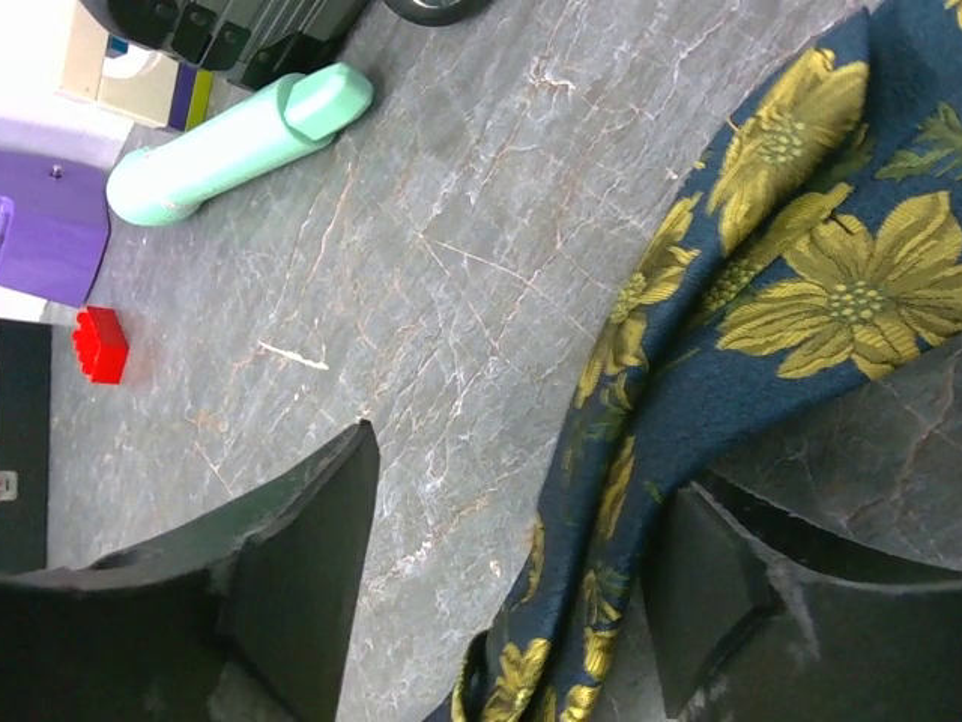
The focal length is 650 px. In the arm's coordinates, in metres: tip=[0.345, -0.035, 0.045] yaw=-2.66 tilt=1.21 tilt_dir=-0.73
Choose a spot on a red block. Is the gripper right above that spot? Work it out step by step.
Red block: at (99, 342)
Where the gripper would land: (593, 442)
Offset right in the picture ≈ -0.418 m
Offset up in the picture ≈ 0.087 m
Picture right, in the arm's axes = (cos(yaw), sin(yaw)) = (cos(-2.66), sin(-2.66)) = (-0.886, -0.463)
Picture up, in the arm's axes = (-sin(yaw), cos(yaw)) = (0.463, -0.886)
Move = offset right * picture right + offset up * picture up = -0.418 * (-0.886, -0.463) + 0.087 * (0.463, -0.886) = (0.411, 0.116) m
New position = tip + move = (0.345, -0.035) + (0.411, 0.116) = (0.756, 0.081) m
Distance to move = sqrt(0.411^2 + 0.116^2) = 0.427 m
Lined up (within 0.02 m)? 0.427 >= 0.02, so no
